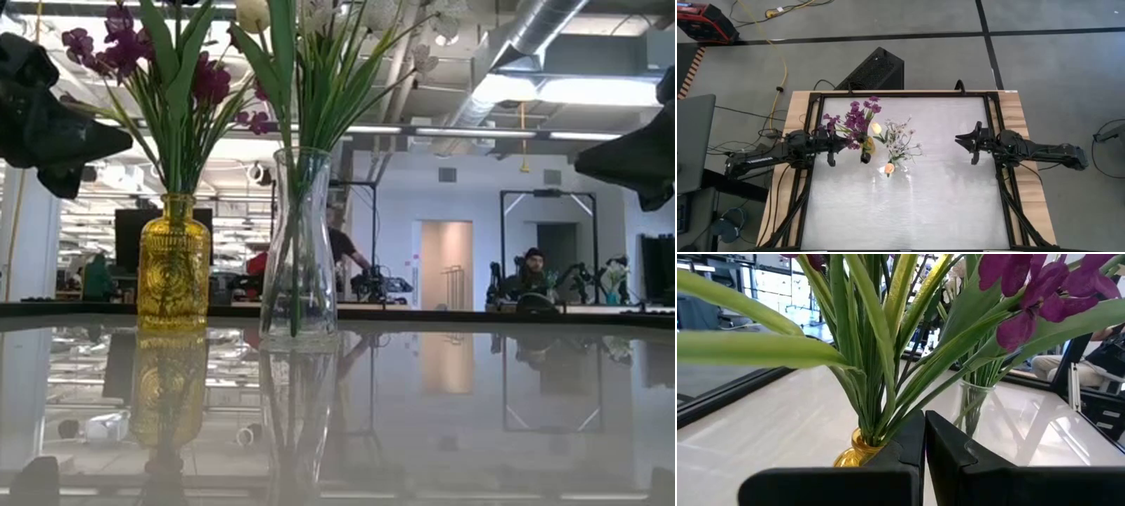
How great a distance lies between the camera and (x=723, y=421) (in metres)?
0.34

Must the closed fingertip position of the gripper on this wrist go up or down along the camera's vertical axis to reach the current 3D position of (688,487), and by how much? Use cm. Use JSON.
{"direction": "down", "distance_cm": 9.3}

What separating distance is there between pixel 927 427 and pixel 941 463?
0.02m

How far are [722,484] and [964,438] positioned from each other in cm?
29.6

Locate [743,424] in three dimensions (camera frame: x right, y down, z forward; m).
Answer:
(-0.243, 0.063, 0.343)

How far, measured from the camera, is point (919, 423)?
0.295ft

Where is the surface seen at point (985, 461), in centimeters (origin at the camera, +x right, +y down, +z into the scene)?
(2.2, 2.1, 6.0)

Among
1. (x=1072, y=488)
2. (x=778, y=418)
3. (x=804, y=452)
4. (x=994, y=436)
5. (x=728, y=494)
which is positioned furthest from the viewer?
(x=994, y=436)

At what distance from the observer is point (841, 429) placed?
14.65 inches

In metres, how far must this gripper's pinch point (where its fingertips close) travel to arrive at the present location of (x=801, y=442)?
0.28

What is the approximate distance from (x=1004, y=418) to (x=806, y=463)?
0.41 m

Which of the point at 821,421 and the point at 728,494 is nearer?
the point at 728,494

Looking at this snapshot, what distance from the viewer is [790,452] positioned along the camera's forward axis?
30.9cm

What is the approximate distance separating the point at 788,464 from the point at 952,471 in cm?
28.7

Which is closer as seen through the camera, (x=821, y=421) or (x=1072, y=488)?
(x=1072, y=488)

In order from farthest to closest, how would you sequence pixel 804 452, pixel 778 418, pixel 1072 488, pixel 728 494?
pixel 778 418, pixel 804 452, pixel 728 494, pixel 1072 488

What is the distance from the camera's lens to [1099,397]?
66.0cm

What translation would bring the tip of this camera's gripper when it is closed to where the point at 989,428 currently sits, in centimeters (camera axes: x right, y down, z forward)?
(16.2, 7.3, 34.0)

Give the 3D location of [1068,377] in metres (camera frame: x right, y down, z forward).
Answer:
(0.472, -0.015, 0.639)

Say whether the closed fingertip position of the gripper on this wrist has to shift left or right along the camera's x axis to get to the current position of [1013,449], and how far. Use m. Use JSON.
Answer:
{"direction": "right", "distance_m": 0.183}

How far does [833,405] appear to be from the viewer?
17.13 inches

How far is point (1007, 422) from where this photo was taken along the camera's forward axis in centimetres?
48.1

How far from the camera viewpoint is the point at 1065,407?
59.3 cm

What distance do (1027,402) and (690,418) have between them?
0.69 m

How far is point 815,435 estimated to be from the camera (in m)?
0.35

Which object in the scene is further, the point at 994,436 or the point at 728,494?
the point at 994,436

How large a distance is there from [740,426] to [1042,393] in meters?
0.74
